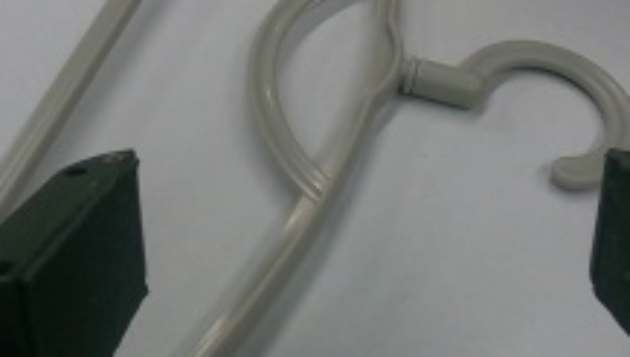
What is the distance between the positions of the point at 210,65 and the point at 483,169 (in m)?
0.104

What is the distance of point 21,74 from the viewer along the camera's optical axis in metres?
0.222

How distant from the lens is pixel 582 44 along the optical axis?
0.248 metres

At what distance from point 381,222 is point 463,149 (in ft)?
0.137

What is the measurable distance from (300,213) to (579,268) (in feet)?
0.280

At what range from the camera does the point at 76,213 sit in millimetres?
79

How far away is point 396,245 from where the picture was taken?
192 millimetres

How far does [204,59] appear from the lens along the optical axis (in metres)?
0.231

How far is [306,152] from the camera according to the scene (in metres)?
0.210

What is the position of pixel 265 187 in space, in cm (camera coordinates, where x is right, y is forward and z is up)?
(-1.6, 20.1, -0.3)

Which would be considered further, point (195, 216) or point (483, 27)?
point (483, 27)

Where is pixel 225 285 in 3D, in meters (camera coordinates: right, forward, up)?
(-0.026, 0.182, -0.030)

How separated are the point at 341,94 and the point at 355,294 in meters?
0.077

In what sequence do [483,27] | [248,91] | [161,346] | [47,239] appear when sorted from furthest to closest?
[483,27] → [248,91] → [161,346] → [47,239]

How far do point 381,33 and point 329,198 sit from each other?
0.079 metres

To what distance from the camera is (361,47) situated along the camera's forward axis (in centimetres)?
24.0

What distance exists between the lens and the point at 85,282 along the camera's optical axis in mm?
79

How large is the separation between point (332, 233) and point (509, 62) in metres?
0.099

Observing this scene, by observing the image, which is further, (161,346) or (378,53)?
(378,53)

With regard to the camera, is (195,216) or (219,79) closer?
(195,216)

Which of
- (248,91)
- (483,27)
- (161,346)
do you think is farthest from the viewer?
(483,27)

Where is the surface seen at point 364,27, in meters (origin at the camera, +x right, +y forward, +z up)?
(0.020, 0.247, 0.060)

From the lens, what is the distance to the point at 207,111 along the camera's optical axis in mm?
218
